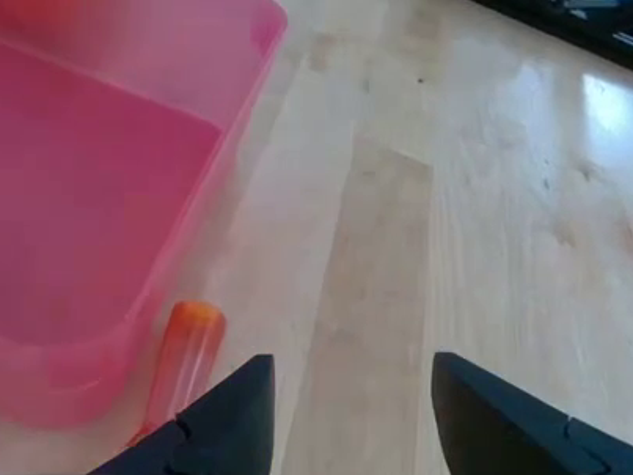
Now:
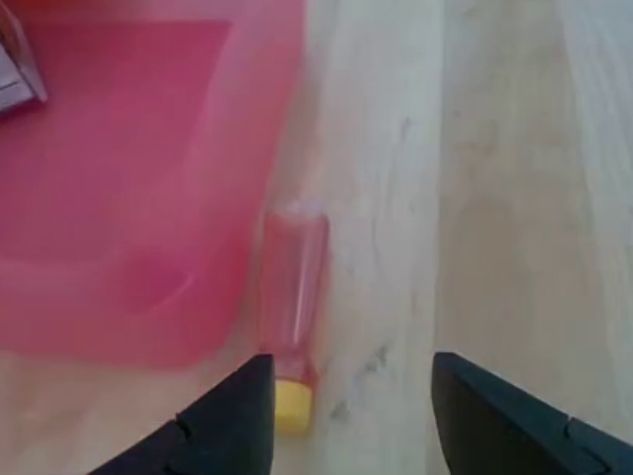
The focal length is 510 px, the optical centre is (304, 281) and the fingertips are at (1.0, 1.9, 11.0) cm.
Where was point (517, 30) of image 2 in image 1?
[397, 202]
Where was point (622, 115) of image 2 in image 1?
[455, 293]
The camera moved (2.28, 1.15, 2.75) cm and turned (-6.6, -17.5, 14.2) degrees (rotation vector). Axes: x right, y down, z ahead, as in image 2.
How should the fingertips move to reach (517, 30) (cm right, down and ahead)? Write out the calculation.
Same point in image 1: (397, 202)
Lens distortion: small
Without the rotation = (397, 202) rotated by (6.6, 17.5, -14.2) degrees = (543, 84)
Parallax in y = 84 - 30 = 54 px
Pixels from centre = 84 - 281 = -197 px
Depth = (focal length * move down - pixels from centre * move ahead) / parallax = (510 * 1.15 - (-197) * 2.75) / 54 = (586.5 - (-541.75)) / 54 = 1128.25 / 54 = 20.9 cm
Right of the camera = (x - centre x) * depth / focal length = (517 - 304) * 20.9 / 510 = 8.7 cm
Down from the camera = (y - centre y) * depth / focal length = (30 - 281) * 20.9 / 510 = -10.3 cm
Offset = (right, down, depth) - fingertips = (8.7, -10.3, 20.9) - (1.0, 1.9, 11.0) = (7.7, -12.2, 9.9) cm
Between the fingers? no
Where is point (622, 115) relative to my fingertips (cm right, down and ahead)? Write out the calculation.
Same point in image 1: (455, 293)
Lens distortion: small
Without the rotation = (455, 293) rotated by (6.6, 17.5, -14.2) degrees = (639, 166)
Parallax in y = 166 - 115 = 51 px
Pixels from centre = 166 - 281 = -115 px
Depth = (focal length * move down - pixels from centre * move ahead) / parallax = (510 * 1.15 - (-115) * 2.75) / 51 = (586.5 - (-316.25)) / 51 = 902.75 / 51 = 17.7 cm
Right of the camera ≈ 11.2 cm
Down from the camera ≈ -5.8 cm
Offset = (right, down, depth) - fingertips = (11.2, -5.8, 17.7) - (1.0, 1.9, 11.0) = (10.2, -7.7, 6.7) cm
Between the fingers? no
